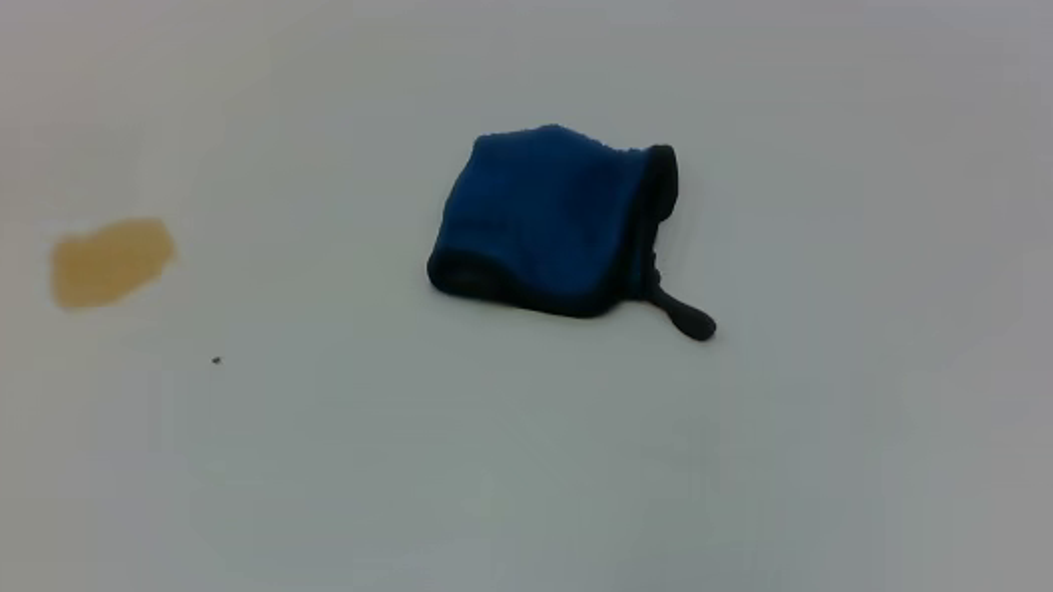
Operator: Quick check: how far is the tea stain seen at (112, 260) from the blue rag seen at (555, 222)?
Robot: 234 mm
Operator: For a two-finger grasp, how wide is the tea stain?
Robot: 67 mm
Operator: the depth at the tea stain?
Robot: 644 mm
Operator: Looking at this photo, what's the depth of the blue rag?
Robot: 624 mm
